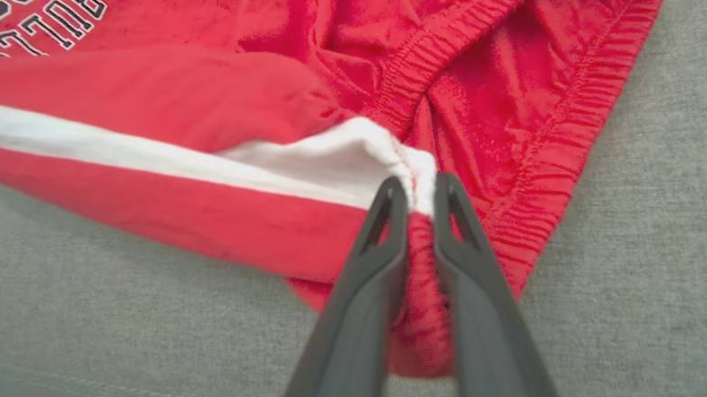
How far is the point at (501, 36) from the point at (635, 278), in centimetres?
distance from the point at (501, 36) to the point at (635, 278) is roughly 8.8 cm
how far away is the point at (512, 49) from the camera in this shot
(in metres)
Relative to the camera, the point at (512, 49) sits at a depth of 0.144 m.
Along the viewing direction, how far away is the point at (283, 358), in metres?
Relative to the camera, the point at (283, 358) sits at a depth of 0.159 m.
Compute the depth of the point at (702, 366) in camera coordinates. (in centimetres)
In this image, the depth of the point at (702, 366) is roughly 10.7 cm.
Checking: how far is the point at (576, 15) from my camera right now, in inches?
Along the camera's viewing axis, the point at (576, 15) is 5.6 in out.
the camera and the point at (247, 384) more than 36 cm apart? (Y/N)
N
